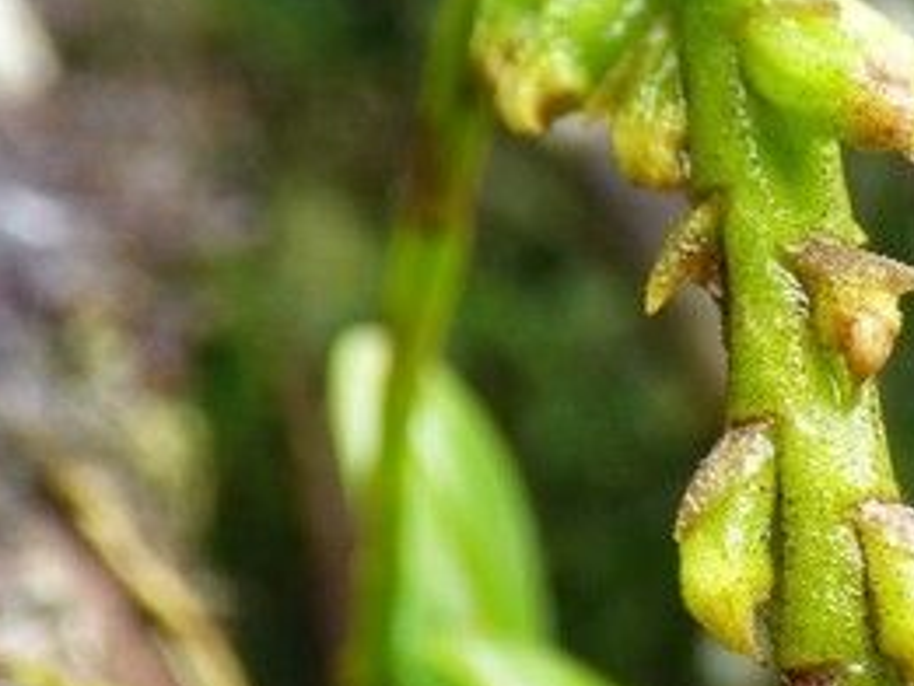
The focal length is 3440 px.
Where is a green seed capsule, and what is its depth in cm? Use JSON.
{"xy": [730, 537], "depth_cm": 6.7}
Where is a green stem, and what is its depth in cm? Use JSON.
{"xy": [817, 530], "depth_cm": 6.7}
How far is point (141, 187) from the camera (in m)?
0.146
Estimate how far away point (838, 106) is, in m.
0.071
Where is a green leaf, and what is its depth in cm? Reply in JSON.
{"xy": [442, 512], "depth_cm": 10.8}
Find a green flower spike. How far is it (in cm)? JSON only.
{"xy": [768, 229], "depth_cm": 7.1}
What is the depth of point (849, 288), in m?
0.069
